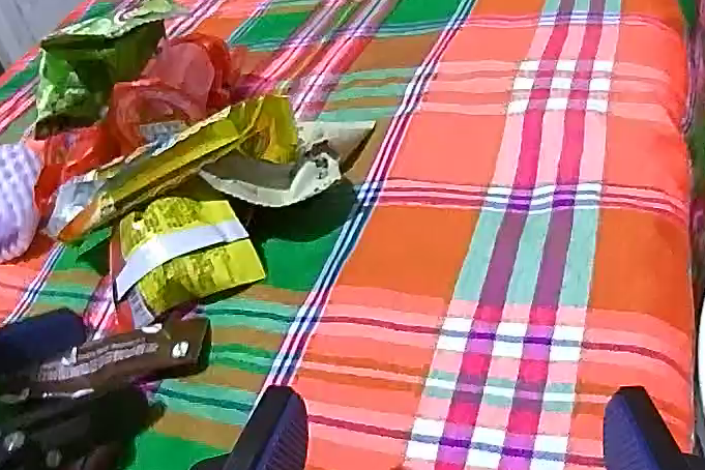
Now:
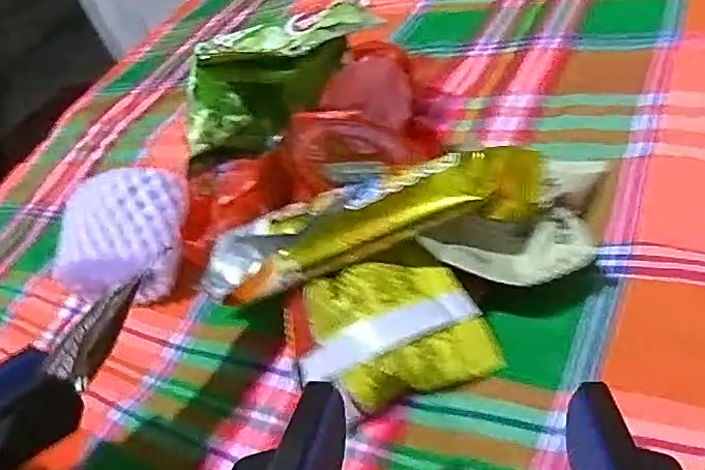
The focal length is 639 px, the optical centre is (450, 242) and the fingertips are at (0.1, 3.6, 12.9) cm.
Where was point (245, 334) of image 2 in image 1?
[84, 274]
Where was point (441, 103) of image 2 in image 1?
[256, 85]
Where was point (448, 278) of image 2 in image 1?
[228, 209]
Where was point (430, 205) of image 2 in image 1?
[209, 147]
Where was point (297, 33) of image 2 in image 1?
[121, 22]
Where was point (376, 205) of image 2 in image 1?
[171, 150]
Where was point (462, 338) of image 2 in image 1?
[231, 253]
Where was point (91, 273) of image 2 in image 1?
out of view
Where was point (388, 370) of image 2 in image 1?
[170, 276]
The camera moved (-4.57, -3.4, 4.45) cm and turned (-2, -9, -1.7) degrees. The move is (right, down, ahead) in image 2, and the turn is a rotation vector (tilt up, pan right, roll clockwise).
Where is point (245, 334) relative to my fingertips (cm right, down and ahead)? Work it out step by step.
Same point in image 1: (84, 274)
Lens distortion: noticeable, but triangulation still works here
Corrected for the turn = (84, 274) rotated by (2, 9, 1.7) degrees = (207, 241)
Shift in y = 241 - 334 = -93 px
Pixels from centre = 241 - 242 = -1 px
Depth = (focal length * move down - pixels from centre * move ahead) / shift = (639 * (-3.4) - (-1) * 4.45) / (-93) = (-2172.6 - (-4.45)) / (-93) = -2168.15 / (-93) = 23.3 cm
Right of the camera ≈ -7.8 cm
Down from the camera ≈ 3.5 cm
From the fingertips = (right, down, depth) - fingertips = (-7.8, 3.5, 23.3) - (0.1, 3.6, 12.9) = (-7.9, -0.1, 10.4) cm
If I closed now, would that point be between the fingertips? no
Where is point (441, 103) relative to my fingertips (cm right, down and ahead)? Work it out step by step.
Same point in image 1: (256, 85)
Lens distortion: too large to triangulate
Estimated depth ≈ 30.0 cm
Right of the camera ≈ -0.4 cm
Down from the camera ≈ -6.7 cm
From the fingertips = (right, down, depth) - fingertips = (-0.4, -6.7, 30.0) - (0.1, 3.6, 12.9) = (-0.5, -10.3, 17.1) cm
If I closed now, would that point be between the fingertips? no
